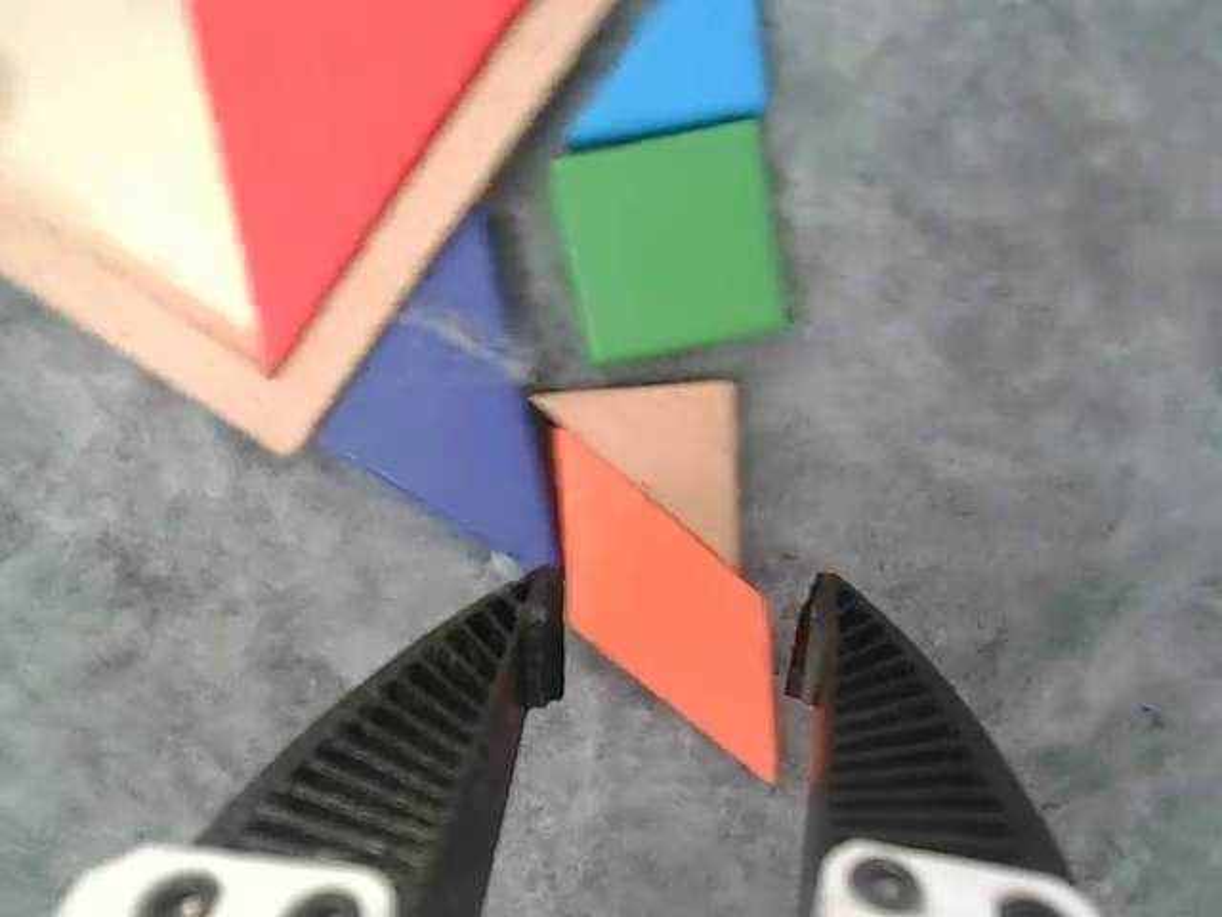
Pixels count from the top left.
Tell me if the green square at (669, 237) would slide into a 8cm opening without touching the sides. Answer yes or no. Yes
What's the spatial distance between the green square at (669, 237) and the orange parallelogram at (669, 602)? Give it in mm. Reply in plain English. As the crow flies, the green square at (669, 237) to the orange parallelogram at (669, 602) is 64mm.
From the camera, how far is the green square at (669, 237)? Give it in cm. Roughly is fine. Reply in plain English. The distance between the lens and the green square at (669, 237) is 15cm.
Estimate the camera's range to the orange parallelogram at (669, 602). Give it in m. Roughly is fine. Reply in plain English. Seen from the camera, the orange parallelogram at (669, 602) lies at a depth of 0.16m.
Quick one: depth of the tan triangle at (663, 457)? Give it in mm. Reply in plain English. The distance between the lens and the tan triangle at (663, 457) is 152mm.
